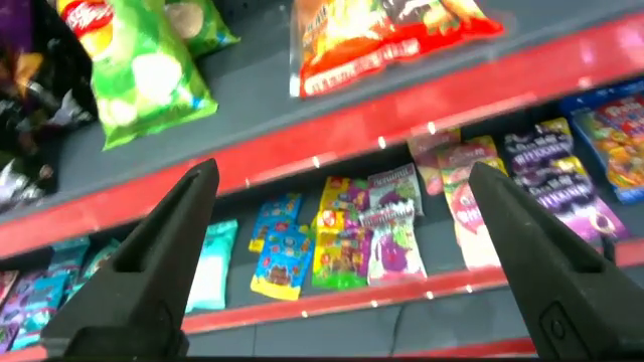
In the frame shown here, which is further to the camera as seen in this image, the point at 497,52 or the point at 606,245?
the point at 606,245

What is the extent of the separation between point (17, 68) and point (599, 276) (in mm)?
584

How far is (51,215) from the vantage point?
0.38 m

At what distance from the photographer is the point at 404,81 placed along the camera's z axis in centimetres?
26.9

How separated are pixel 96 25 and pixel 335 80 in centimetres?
24.6

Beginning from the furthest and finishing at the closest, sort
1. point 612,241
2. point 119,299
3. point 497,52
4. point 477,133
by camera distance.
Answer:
point 477,133 → point 612,241 → point 497,52 → point 119,299

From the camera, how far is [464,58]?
25.7 centimetres

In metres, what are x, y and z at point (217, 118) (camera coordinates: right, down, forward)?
(-0.108, -0.075, 0.346)

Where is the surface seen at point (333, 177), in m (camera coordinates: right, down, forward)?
(0.028, -0.028, 0.750)

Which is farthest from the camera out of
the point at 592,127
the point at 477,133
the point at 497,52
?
the point at 477,133

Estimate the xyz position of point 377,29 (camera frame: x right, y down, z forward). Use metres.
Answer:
(0.046, -0.131, 0.269)

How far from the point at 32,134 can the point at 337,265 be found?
19.61 inches

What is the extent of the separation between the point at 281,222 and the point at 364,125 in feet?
1.56

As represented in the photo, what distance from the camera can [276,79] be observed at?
346mm

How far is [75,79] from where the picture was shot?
1.488 ft

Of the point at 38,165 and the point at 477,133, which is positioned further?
the point at 477,133

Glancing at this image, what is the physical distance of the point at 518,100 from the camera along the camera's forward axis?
0.25 m

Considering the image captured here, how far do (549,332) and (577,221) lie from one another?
0.55 m

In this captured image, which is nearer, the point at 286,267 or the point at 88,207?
the point at 88,207

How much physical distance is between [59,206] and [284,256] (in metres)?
0.39

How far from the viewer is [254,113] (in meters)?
0.32

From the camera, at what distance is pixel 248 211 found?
31.02 inches

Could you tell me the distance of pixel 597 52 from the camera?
0.23m
